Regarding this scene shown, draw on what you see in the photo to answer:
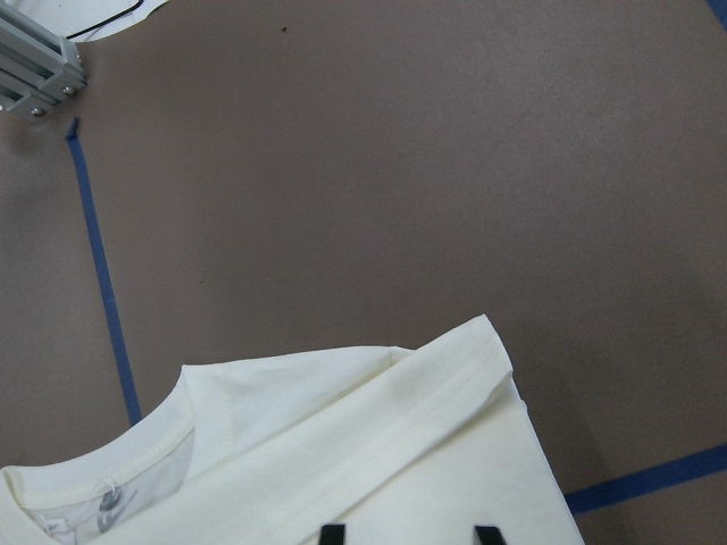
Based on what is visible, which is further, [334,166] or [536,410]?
[334,166]

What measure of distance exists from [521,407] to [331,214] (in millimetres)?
152

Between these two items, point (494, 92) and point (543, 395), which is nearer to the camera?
point (543, 395)

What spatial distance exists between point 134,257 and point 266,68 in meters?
0.157

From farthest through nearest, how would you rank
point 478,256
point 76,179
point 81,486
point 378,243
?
point 76,179
point 81,486
point 378,243
point 478,256

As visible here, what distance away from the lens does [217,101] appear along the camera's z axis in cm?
36.0

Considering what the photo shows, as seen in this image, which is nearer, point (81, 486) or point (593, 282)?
point (593, 282)

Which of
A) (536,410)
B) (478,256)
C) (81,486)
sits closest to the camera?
(536,410)

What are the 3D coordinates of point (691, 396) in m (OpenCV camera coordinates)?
(0.147, 0.057, 0.236)

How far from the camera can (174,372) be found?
1.096 feet

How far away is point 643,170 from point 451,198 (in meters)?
0.095

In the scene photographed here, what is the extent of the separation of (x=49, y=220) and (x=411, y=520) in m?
0.335

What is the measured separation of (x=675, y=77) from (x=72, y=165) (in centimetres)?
40.1

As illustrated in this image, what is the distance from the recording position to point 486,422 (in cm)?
26.2

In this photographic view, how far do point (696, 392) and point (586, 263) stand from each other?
7.4cm

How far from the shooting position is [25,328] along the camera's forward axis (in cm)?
38.5

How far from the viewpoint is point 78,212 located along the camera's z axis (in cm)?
38.7

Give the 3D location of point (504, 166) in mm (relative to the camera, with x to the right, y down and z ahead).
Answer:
(76, -56, 283)

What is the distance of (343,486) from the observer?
28.0 centimetres

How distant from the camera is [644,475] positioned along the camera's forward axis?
237 mm

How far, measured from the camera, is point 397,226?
0.982 feet

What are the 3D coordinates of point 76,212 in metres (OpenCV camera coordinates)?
(-0.213, -0.043, 0.387)

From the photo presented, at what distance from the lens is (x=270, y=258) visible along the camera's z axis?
0.324 meters
